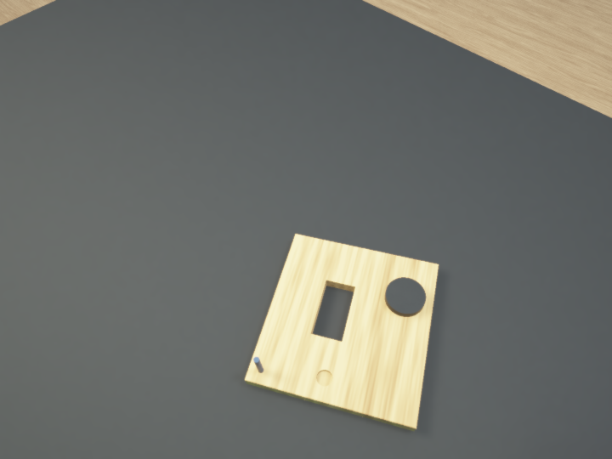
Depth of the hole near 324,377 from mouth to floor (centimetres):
0.4 cm
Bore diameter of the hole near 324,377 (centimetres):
1.3 cm
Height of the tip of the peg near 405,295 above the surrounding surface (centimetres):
0.7 cm
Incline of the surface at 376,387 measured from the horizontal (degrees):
0 deg
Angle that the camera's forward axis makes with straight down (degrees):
34 deg
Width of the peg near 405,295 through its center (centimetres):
3.6 cm
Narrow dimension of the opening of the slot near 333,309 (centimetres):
2.8 cm
